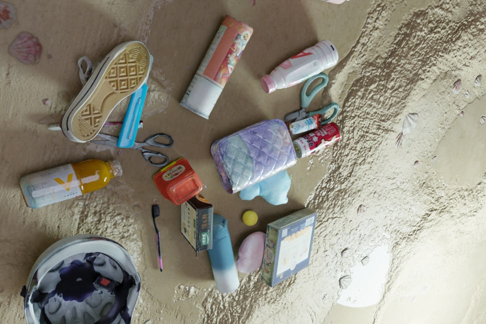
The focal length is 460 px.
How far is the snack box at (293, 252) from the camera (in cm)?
128.4
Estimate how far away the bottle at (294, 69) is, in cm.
110.1
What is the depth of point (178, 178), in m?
1.00
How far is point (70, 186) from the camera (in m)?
0.88
